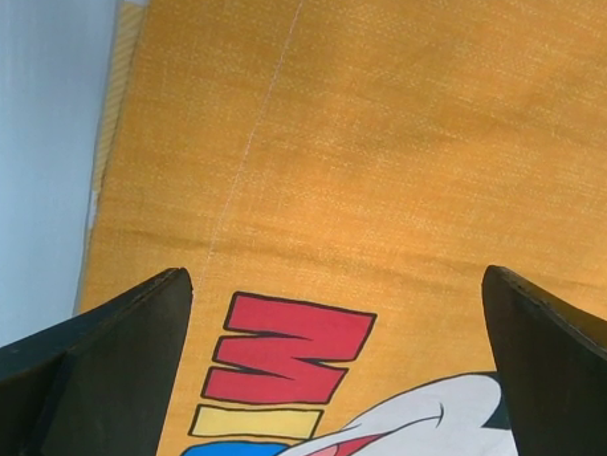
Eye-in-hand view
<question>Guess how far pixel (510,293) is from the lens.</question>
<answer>Around 123 millimetres.</answer>
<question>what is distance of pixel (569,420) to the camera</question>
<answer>Around 92 millimetres.</answer>
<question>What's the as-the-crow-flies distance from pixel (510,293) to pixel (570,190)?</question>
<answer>Around 141 millimetres.</answer>
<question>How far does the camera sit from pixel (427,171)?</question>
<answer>Around 220 millimetres.</answer>
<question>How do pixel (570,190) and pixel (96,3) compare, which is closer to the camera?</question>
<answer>Pixel (96,3).</answer>
